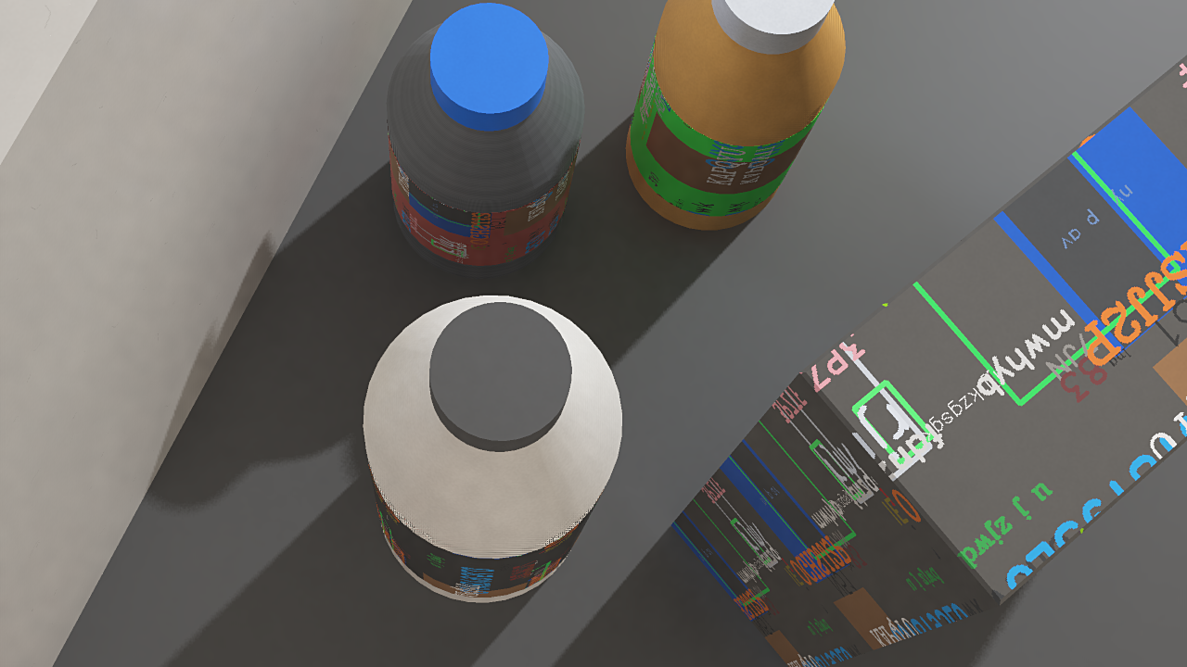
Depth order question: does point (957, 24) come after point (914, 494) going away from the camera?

yes

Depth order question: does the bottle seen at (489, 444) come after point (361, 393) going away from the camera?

no

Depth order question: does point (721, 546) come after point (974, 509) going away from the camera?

yes

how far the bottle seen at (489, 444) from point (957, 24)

28.8 cm

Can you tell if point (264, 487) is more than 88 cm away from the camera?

no

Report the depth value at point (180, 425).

56.5 cm

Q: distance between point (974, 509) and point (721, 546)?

17.2 cm

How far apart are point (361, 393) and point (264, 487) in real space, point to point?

4.0 cm

